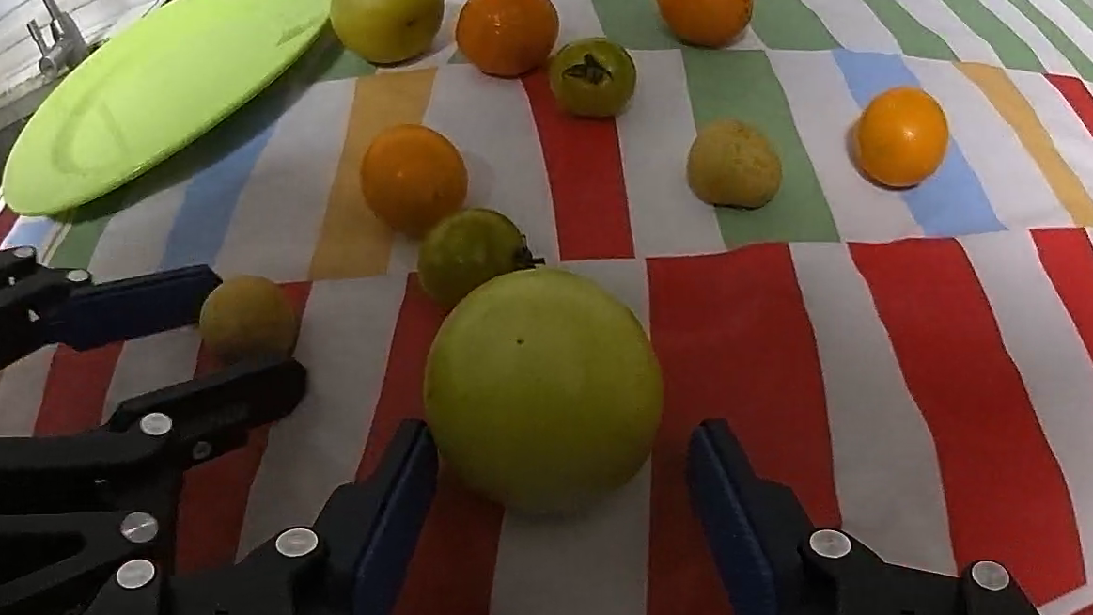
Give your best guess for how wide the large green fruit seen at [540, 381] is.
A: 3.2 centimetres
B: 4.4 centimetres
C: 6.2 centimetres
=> B
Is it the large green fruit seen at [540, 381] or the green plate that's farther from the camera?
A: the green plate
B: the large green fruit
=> A
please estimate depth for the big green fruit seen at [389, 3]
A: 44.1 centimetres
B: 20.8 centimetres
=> B
